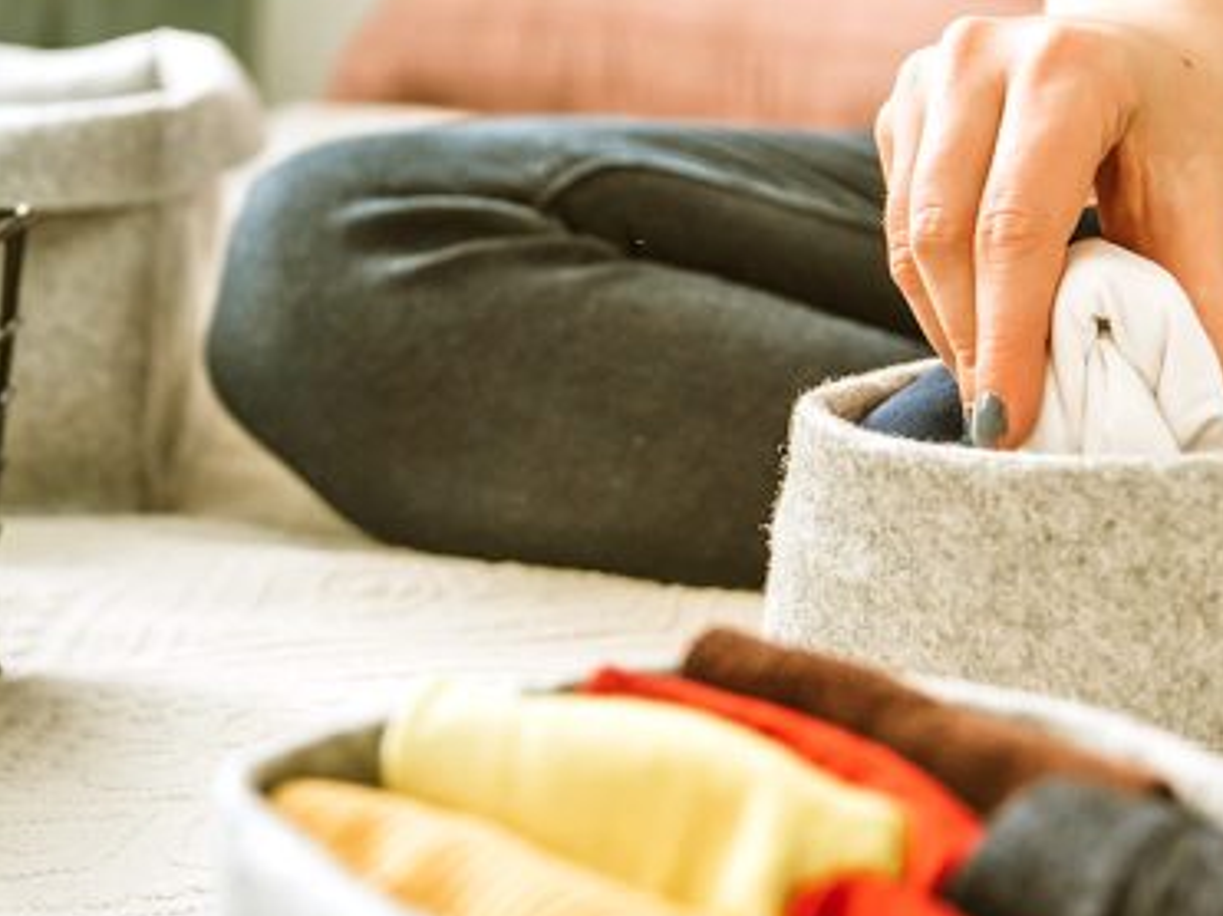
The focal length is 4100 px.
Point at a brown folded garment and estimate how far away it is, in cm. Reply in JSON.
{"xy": [904, 719], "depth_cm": 86.0}
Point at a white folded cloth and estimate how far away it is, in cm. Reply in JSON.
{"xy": [1135, 360], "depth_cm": 105.2}
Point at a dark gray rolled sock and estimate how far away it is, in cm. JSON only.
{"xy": [1178, 897], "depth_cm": 77.0}
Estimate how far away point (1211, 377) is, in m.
1.05
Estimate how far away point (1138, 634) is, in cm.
99.9
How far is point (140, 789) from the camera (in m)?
1.22
